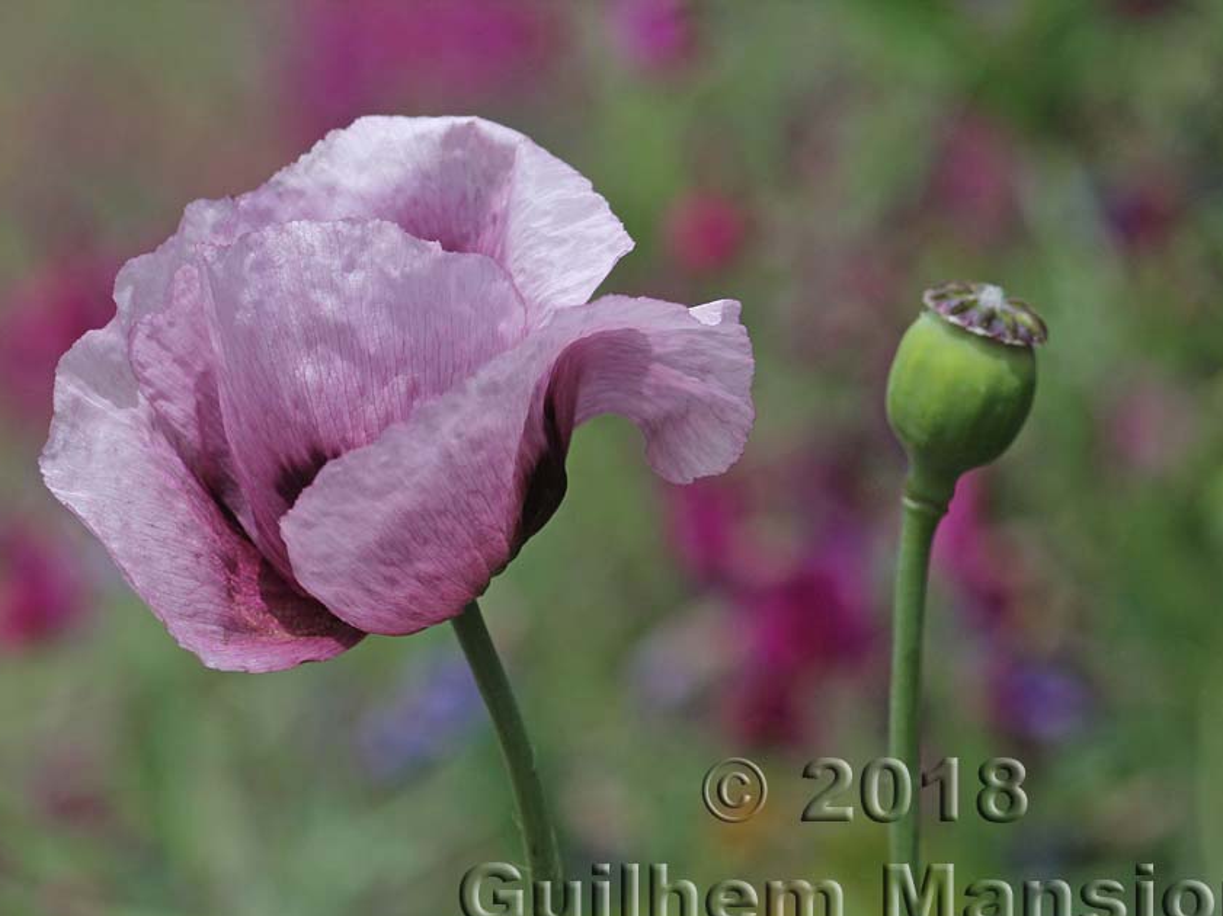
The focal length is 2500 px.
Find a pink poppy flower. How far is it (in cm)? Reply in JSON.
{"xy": [373, 391], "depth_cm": 30.7}
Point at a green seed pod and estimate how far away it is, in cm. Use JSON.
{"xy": [961, 383], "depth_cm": 31.1}
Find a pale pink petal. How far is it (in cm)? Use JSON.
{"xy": [514, 454], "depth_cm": 30.1}
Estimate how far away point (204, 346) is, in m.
0.31
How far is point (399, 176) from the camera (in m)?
0.33
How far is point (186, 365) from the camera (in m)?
0.31
